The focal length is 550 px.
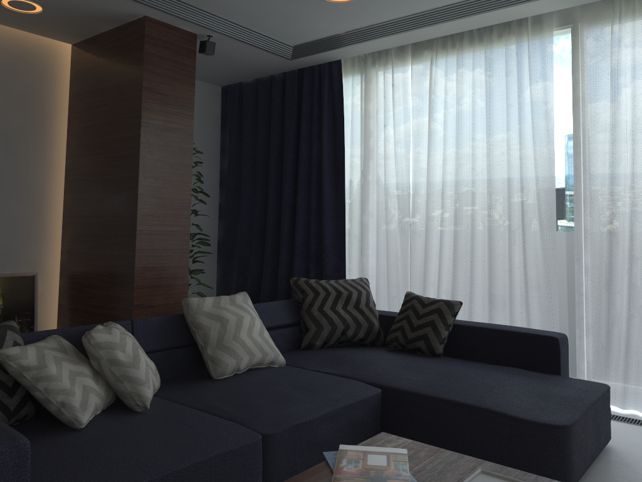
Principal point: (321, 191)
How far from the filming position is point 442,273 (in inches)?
165

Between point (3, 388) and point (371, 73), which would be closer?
point (3, 388)

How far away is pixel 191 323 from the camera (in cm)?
282

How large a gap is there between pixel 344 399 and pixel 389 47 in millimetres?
2925

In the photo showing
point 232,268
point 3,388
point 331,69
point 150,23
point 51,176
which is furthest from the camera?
point 232,268

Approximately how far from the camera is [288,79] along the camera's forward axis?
17.1 ft

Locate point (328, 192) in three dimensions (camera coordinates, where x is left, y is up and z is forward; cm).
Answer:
(-6, -1, 484)

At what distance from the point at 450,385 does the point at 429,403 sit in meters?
0.17

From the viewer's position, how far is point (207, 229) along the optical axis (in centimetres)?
560

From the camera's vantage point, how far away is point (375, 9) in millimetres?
3726

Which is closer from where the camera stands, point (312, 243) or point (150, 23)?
point (150, 23)

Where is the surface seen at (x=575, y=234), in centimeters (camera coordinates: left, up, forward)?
(-170, -29, 370)

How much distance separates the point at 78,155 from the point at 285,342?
2274mm

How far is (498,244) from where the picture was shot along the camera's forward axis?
3.95 metres

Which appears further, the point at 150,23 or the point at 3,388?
the point at 150,23

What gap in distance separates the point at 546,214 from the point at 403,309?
1.18 meters

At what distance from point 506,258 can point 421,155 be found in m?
1.03

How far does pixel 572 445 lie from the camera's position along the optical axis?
225 centimetres

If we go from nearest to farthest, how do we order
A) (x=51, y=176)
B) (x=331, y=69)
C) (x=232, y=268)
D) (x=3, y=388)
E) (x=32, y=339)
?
(x=3, y=388), (x=32, y=339), (x=51, y=176), (x=331, y=69), (x=232, y=268)

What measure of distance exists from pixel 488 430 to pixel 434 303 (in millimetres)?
1115

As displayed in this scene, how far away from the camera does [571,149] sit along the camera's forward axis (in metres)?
3.78

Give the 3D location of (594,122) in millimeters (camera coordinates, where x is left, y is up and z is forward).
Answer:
(-1752, 440, 3546)

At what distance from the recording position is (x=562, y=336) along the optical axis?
3103 millimetres
